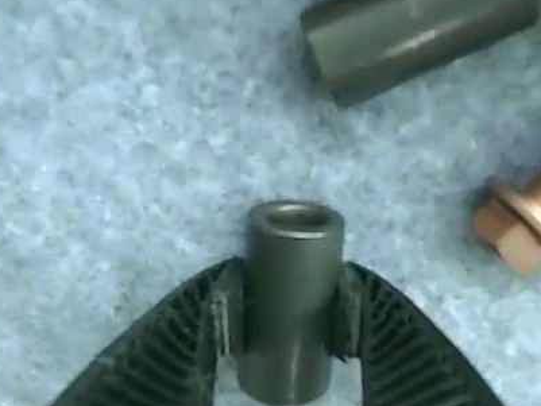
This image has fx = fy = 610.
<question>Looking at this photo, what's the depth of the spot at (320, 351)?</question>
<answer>11.5 centimeters</answer>
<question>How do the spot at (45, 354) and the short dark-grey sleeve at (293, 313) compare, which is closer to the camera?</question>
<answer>the short dark-grey sleeve at (293, 313)</answer>
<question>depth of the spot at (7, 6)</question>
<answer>11.1 centimeters</answer>
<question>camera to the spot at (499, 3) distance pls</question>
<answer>8.5 centimeters</answer>
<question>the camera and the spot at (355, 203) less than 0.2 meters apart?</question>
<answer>yes</answer>
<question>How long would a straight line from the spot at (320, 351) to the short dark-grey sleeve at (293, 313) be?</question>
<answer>1.1 centimeters</answer>
